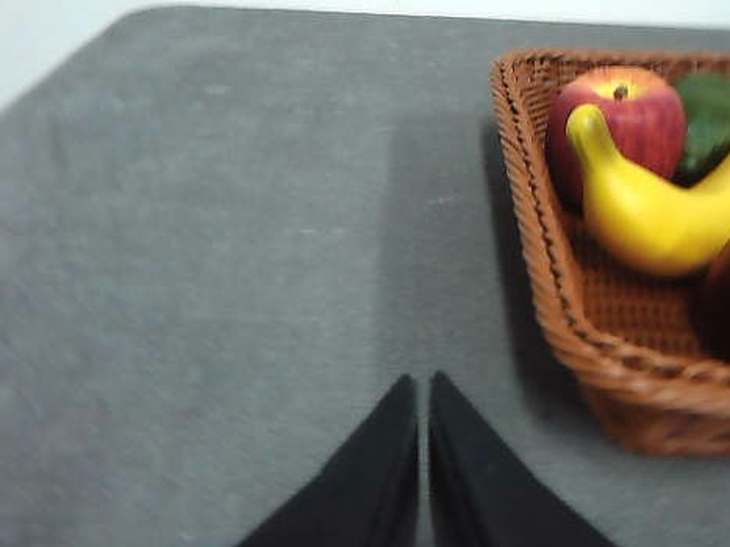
1. Judging by the camera image, is 'the gripper is not to the left of the banana' true or false?
False.
2. A curtain is raised over the photo from its bottom edge. Which of the banana or the red apple-like fruit at (640, 105) gets covered first?
The banana.
